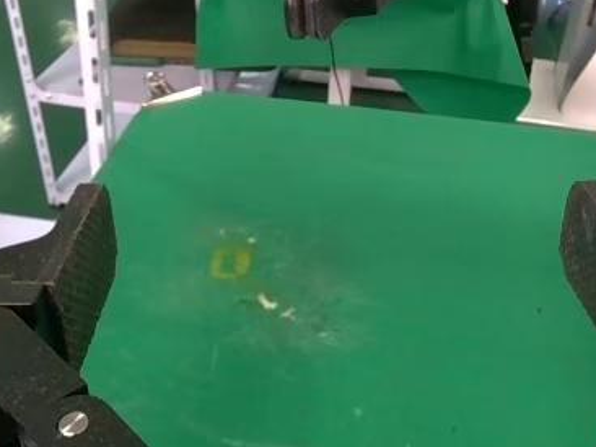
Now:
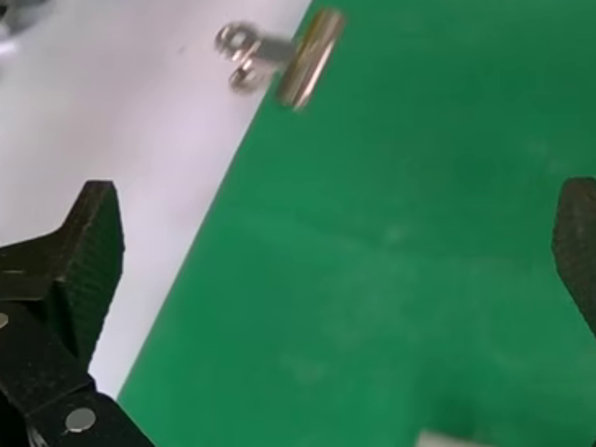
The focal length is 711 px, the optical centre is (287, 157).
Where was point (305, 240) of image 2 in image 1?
out of view
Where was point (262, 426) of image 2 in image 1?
out of view
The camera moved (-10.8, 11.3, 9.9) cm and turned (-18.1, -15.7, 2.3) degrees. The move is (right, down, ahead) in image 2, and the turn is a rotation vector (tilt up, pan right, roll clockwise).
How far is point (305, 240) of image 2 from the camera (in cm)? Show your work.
Same point in image 1: out of view, so can't triangulate
Depth ~ 31.0 cm
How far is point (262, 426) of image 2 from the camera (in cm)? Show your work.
Same point in image 1: out of view, so can't triangulate
Depth ~ 26.2 cm
